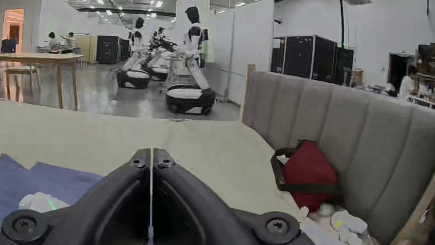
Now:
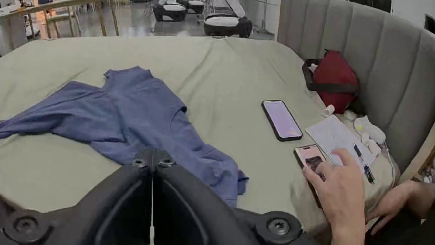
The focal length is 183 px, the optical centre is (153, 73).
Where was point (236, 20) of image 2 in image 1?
[199, 92]
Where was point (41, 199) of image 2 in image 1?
out of view
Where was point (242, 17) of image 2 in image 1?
[205, 88]
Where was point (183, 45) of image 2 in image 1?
[137, 132]
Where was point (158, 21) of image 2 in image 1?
[120, 88]
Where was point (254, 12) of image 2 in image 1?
[218, 81]
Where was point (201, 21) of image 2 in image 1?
[163, 90]
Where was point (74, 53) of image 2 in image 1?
[17, 126]
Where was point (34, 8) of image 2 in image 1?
out of view
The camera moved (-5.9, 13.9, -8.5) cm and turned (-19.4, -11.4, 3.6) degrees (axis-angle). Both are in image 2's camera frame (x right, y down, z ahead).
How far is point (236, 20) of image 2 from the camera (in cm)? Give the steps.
In image 1: (199, 92)
Lens distortion: too large to triangulate
Depth ≈ 235.3 cm
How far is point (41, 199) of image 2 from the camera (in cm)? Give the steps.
In image 1: out of view, so can't triangulate
Depth ≈ 25.5 cm
